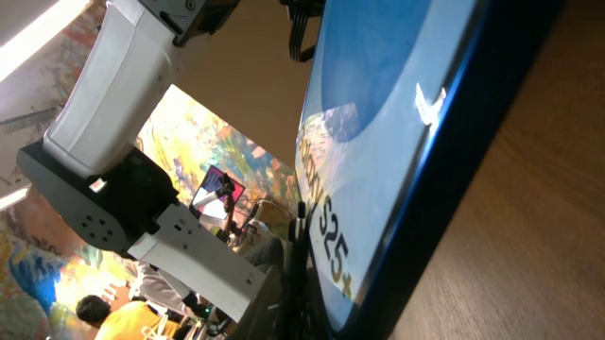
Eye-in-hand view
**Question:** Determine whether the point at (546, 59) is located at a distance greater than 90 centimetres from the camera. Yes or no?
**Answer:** No

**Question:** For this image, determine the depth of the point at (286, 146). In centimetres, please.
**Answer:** Roughly 87.0 centimetres

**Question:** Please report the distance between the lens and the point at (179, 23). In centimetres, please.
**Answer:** Roughly 21.1 centimetres

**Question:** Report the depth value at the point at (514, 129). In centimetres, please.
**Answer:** Roughly 46.6 centimetres

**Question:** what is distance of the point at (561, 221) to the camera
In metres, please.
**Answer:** Roughly 0.323 metres

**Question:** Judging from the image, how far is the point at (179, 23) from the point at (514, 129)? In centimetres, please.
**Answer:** Roughly 48.6 centimetres

